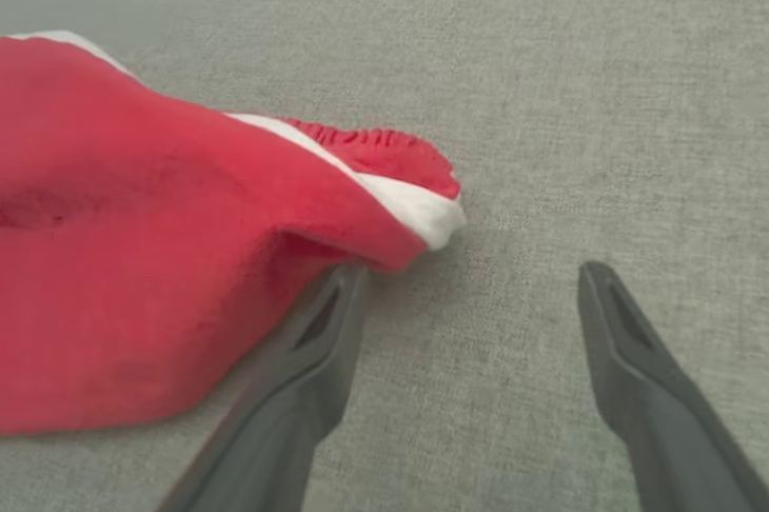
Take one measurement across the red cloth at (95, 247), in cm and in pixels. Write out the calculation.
Physical span: about 10.2 cm
Opposite edges: (74, 46), (114, 425)
Span in pixels = sqrt((114 - 74)^2 + (425 - 46)^2) = 381 px
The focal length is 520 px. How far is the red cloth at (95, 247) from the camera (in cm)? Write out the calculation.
Distance = focal length * physical span / span in pixels = 520 * 10.2 / 381 = 13.9 cm
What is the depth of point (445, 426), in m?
0.123
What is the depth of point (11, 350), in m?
0.134
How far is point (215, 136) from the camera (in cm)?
11.0
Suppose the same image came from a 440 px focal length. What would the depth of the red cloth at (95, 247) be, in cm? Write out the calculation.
Distance = focal length * physical span / span in pixels = 440 * 10.2 / 381 = 11.8 cm
